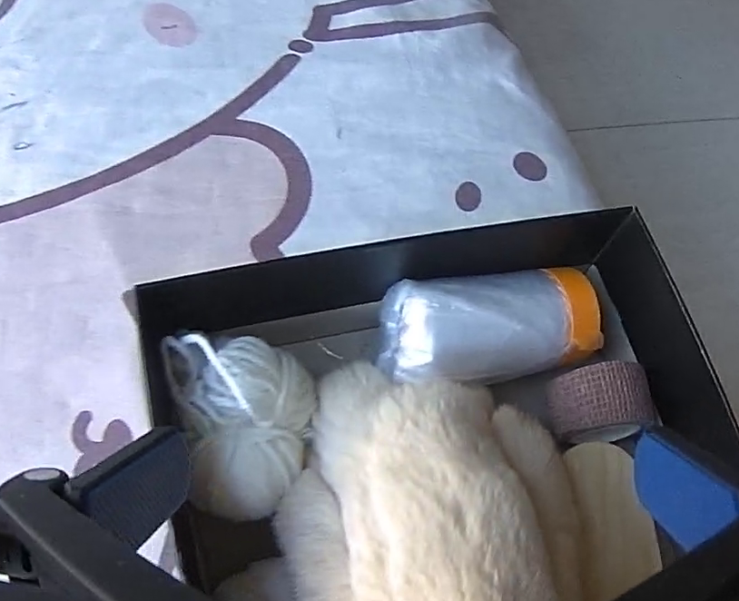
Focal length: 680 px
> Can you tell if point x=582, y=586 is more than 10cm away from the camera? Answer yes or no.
Yes
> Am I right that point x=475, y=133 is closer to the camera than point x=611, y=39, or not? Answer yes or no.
Yes
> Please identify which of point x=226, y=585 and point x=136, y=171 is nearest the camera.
Point x=226, y=585
